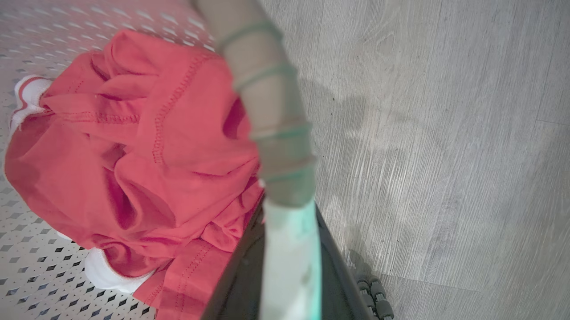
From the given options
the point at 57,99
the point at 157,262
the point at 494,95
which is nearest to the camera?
the point at 57,99

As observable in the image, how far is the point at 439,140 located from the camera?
1.232ft

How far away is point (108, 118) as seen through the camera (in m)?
0.14

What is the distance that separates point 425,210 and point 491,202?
4.43 inches

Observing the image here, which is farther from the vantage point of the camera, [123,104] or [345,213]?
[345,213]

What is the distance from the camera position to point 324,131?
1.330 feet

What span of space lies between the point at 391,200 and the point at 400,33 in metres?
0.30

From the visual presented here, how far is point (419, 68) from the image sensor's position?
37.0 centimetres

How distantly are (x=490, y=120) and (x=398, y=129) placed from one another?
154 mm

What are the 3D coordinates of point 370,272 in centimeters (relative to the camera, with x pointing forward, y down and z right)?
(41.4, 21.9, 16.9)

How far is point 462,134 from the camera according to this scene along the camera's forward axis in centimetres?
36.9

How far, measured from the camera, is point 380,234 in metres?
0.41

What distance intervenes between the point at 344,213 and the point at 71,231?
1.247 feet

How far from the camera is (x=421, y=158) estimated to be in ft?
1.26

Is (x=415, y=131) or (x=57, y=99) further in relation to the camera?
(x=415, y=131)

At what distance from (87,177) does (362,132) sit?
1.237 ft

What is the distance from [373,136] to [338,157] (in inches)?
2.82

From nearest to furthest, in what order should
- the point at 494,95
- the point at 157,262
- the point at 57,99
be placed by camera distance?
the point at 57,99
the point at 157,262
the point at 494,95

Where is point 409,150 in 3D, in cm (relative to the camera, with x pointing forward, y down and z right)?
(38.5, -1.4, 22.6)

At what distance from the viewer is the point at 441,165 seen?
0.38 m

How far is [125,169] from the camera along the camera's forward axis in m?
0.14

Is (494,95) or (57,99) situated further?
(494,95)

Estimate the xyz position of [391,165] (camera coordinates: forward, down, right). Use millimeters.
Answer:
(392, 12, 196)
